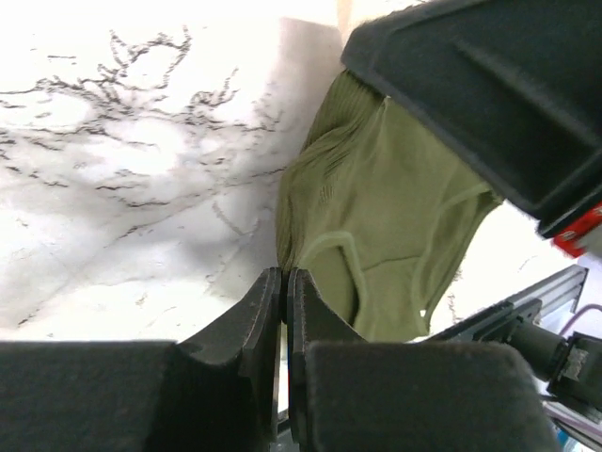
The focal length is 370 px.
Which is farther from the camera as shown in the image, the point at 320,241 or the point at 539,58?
the point at 320,241

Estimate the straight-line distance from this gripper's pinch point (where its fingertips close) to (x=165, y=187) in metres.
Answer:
0.069

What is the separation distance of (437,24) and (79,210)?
5.68 inches

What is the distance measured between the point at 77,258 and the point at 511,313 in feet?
1.707

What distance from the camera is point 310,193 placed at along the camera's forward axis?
188 mm

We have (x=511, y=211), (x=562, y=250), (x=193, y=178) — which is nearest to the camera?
(x=562, y=250)

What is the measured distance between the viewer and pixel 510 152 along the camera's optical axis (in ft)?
0.341

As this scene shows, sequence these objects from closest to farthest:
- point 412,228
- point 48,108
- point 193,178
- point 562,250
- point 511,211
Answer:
1. point 562,250
2. point 48,108
3. point 193,178
4. point 412,228
5. point 511,211

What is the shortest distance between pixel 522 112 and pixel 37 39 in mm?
155

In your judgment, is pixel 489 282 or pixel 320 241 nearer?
pixel 320 241

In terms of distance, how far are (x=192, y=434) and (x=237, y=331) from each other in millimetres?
40

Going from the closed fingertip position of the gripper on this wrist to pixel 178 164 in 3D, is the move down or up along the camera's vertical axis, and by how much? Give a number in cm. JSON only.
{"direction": "up", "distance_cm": 4.9}

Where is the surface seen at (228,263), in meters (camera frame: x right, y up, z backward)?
(-0.040, -0.017, -0.196)

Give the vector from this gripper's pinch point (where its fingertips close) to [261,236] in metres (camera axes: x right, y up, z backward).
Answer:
(-0.017, 0.015, -0.056)

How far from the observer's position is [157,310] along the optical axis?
0.179 meters

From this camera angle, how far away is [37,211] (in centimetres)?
13.7

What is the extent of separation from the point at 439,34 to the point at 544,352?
480 mm

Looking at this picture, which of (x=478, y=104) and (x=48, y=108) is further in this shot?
(x=48, y=108)

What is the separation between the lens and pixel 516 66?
0.099m

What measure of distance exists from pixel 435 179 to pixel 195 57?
0.196m

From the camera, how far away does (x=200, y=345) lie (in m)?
0.073

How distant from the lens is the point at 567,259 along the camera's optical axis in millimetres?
614

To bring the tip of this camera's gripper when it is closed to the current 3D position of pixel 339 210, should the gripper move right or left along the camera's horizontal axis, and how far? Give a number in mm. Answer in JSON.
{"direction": "right", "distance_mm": 28}

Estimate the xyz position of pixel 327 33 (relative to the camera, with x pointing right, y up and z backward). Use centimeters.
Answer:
(1.3, 10.4, -19.4)

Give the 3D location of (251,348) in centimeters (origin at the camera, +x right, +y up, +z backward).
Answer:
(-1.0, -2.2, -7.0)

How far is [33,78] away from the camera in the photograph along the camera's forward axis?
0.411ft

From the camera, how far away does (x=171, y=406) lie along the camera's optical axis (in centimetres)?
3.6
